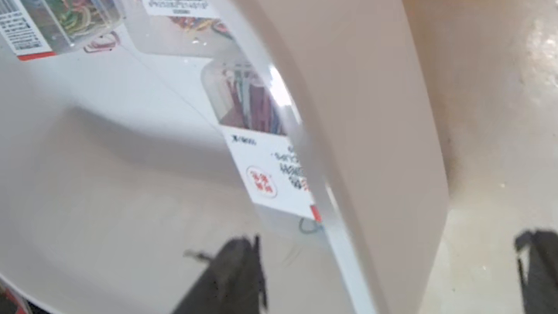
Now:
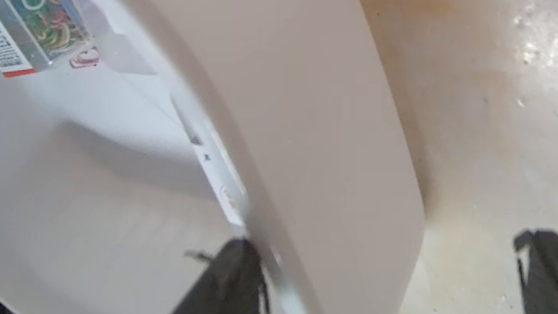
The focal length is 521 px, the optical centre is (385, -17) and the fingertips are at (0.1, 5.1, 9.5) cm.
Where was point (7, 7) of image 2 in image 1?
out of view
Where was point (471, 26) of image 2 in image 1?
[511, 8]
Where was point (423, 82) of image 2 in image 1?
[457, 64]
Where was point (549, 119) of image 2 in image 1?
out of view
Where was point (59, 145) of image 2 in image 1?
[66, 130]
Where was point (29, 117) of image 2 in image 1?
[36, 102]
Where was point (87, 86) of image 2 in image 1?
[98, 71]
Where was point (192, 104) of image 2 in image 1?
[275, 76]
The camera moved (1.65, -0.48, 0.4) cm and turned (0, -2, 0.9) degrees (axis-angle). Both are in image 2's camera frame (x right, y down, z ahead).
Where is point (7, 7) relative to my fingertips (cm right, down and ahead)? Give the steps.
In image 1: out of view, so can't triangulate
Depth by eye ≈ 20.9 cm
Right of the camera = (x − centre x) × depth / focal length = (7 − 385) × 20.9 / 521 = -15.2 cm
Down from the camera = (y − centre y) × depth / focal length = (7 − (-17)) × 20.9 / 521 = 1.0 cm
From the fingertips = (right, down, depth) − fingertips = (-15.2, 1.0, 20.9) − (0.1, 5.1, 9.5) = (-15.3, -4.1, 11.4) cm
Between the fingers? no
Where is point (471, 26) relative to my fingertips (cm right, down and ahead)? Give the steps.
In image 1: (511, 8)
Lens distortion: small
Without the rotation = (511, 8) rotated by (0, 2, -0.9) degrees = (531, 6)
Shift in x = 531 − 471 = 60 px
Pixels from centre = 531 − 385 = 146 px
Depth = (focal length × move right − pixels from centre × move ahead) / shift = (521 × 1.65 − 146 × 0.4) / 60 = (859.65 − 58.4) / 60 = 801.25 / 60 = 13.4 cm
Right of the camera = (x − centre x) × depth / focal length = (471 − 385) × 13.4 / 521 = 2.2 cm
Down from the camera = (y − centre y) × depth / focal length = (26 − (-17)) × 13.4 / 521 = 1.1 cm
From the fingertips = (right, down, depth) − fingertips = (2.2, 1.1, 13.4) − (0.1, 5.1, 9.5) = (2.1, -4.0, 3.9) cm
Between the fingers? no
